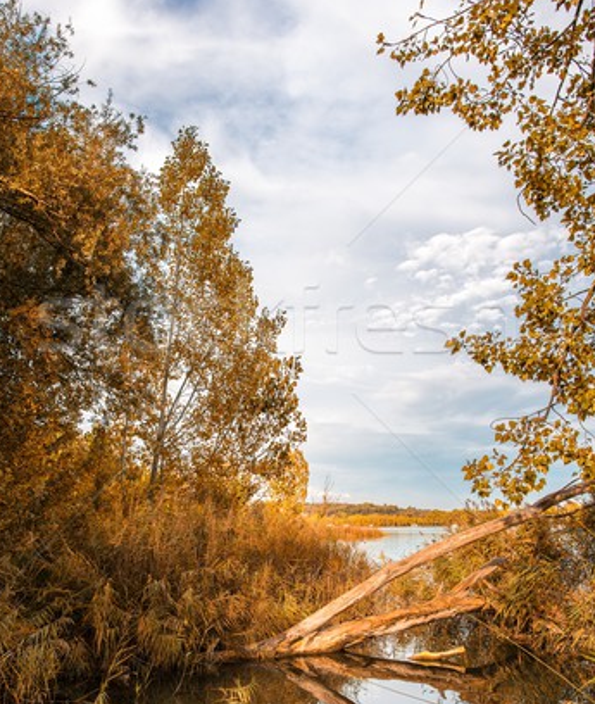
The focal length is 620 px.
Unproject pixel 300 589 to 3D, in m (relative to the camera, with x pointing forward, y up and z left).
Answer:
(10.46, -3.88, -0.04)

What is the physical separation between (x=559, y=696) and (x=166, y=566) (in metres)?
5.16

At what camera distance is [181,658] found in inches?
324

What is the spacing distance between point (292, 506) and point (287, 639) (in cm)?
382

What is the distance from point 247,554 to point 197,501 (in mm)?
2269

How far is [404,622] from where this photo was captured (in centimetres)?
928

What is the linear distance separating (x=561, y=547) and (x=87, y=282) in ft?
28.1

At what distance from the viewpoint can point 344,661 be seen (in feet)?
29.6

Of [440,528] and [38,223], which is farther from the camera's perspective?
[440,528]

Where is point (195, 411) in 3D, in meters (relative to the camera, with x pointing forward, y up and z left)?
(12.81, -1.21, 2.11)

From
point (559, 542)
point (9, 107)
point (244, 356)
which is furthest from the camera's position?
point (244, 356)

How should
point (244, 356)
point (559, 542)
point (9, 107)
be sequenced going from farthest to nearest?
point (244, 356) > point (559, 542) > point (9, 107)

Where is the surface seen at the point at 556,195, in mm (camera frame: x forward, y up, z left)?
(6092, 1535, -2525)

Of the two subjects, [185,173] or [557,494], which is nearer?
[557,494]

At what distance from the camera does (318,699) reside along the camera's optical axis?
7.09m

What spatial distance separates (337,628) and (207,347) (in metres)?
6.12

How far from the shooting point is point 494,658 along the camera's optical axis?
946cm

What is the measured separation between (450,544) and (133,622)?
4.38 meters

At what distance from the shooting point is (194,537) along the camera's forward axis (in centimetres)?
998

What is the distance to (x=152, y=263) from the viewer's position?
12.7m

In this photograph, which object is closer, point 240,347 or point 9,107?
point 9,107

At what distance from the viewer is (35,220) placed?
8795 mm

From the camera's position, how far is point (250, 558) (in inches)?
415
